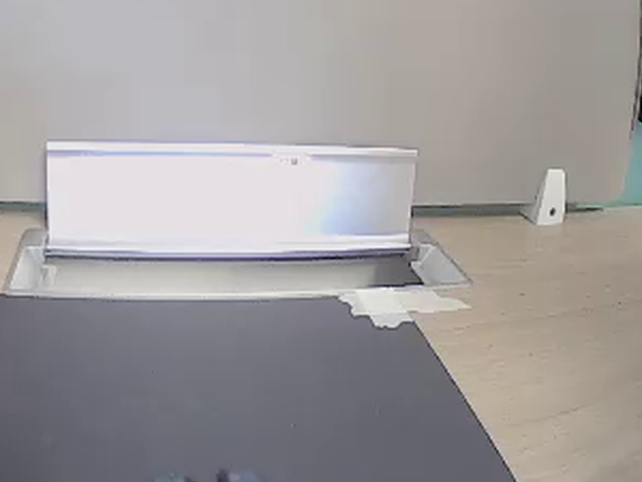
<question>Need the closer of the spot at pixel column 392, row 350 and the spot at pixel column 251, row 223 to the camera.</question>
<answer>spot at pixel column 392, row 350</answer>
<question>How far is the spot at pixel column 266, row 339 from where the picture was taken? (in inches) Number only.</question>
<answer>14.7</answer>
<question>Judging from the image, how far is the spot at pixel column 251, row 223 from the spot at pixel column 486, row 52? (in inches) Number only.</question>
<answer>10.5</answer>
